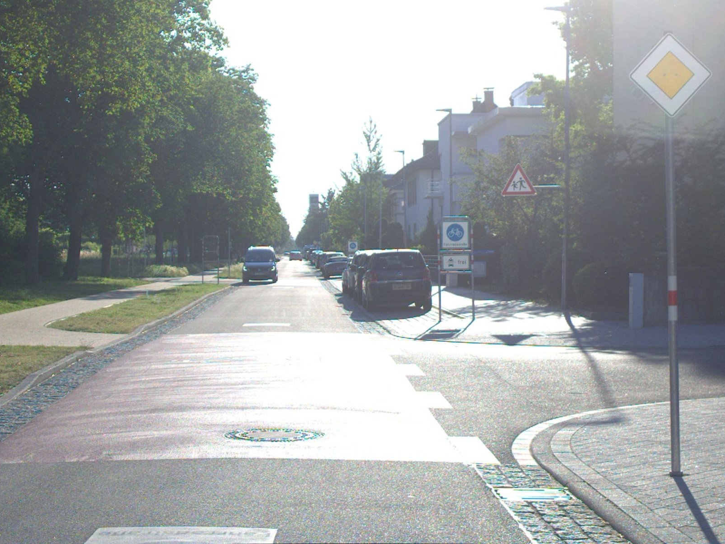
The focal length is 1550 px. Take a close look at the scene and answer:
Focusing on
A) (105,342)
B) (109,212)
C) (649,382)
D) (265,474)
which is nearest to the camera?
(265,474)

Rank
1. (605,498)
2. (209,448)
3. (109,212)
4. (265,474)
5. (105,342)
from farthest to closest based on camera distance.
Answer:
(109,212)
(105,342)
(209,448)
(265,474)
(605,498)

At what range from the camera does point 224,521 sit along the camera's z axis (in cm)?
905

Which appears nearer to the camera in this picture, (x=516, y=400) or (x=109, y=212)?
(x=516, y=400)

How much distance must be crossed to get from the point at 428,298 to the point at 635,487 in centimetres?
3015

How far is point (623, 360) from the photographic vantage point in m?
21.1

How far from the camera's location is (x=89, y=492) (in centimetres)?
1026

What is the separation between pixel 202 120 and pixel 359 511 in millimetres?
61110

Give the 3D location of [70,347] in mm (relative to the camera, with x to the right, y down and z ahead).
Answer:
(-4648, 1183, 24645)

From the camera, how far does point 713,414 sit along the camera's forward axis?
591 inches

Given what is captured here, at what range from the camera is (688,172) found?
3408cm

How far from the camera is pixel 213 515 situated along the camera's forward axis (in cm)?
931

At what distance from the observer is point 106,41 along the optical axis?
32.3 metres

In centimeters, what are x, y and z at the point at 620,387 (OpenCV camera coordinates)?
(295, 131, 1783)

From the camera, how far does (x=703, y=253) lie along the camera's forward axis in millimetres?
33714

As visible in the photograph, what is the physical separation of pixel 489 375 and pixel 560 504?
9.03 m

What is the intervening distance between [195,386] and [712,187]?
21.3 m

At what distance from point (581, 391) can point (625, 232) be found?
16.7 meters

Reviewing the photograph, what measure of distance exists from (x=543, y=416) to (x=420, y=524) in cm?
607

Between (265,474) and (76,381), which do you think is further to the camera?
(76,381)

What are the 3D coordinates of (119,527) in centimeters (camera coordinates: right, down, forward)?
(-140, 146, 892)

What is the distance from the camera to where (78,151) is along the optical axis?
55923 mm

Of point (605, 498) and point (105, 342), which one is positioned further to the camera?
point (105, 342)
